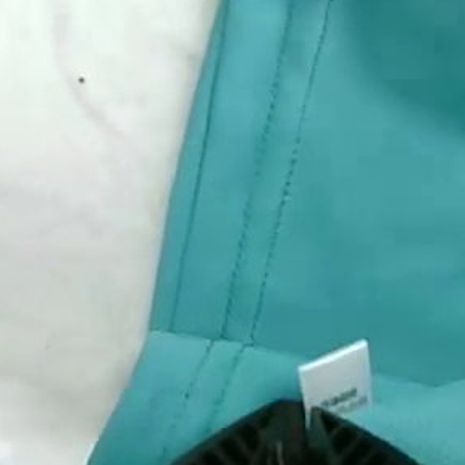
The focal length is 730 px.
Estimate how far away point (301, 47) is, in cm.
14.9
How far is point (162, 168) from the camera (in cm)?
16.0
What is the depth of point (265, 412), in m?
0.13
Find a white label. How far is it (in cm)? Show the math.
Position in the image: (336, 380)
Edges: (299, 388), (371, 371)
Size in the image = sqrt((371 - 299)^2 + (388 - 371)^2) = 74 px
Actual size ≈ 1.7 cm
Depth = focal length * actual size / size in the image = 730 * 1.7 / 74 = 16.8 cm
